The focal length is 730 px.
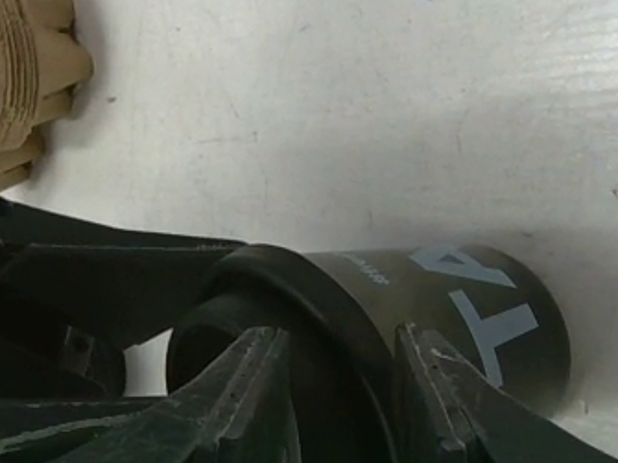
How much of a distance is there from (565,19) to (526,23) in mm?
13

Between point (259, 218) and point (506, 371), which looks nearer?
point (506, 371)

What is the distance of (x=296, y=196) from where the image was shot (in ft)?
1.033

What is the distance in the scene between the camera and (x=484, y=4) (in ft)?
0.742

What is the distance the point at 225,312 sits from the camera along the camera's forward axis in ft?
0.563

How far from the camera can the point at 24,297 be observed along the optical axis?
0.753ft

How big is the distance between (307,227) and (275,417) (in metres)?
0.181

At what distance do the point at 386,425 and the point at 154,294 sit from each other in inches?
3.82

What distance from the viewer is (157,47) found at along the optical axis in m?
0.387

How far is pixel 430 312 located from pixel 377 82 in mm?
117

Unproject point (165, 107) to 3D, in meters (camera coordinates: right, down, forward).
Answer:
(-0.076, -0.066, 0.390)

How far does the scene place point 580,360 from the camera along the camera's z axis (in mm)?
218

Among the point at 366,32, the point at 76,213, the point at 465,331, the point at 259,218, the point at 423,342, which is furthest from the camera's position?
the point at 76,213

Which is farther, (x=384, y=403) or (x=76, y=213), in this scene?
(x=76, y=213)

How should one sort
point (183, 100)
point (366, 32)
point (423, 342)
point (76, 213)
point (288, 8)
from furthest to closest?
point (76, 213), point (183, 100), point (288, 8), point (366, 32), point (423, 342)

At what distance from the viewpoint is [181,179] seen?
15.26 inches

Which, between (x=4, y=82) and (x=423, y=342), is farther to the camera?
(x=4, y=82)

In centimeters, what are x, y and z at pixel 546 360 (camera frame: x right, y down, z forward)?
(6.8, 3.7, 20.4)

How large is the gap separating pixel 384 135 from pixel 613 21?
9.5 cm

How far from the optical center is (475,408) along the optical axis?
0.097 metres

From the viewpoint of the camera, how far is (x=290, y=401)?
0.478 feet

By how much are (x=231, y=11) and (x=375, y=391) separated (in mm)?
230

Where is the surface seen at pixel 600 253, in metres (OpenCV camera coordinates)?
(0.085, 0.006, 0.208)
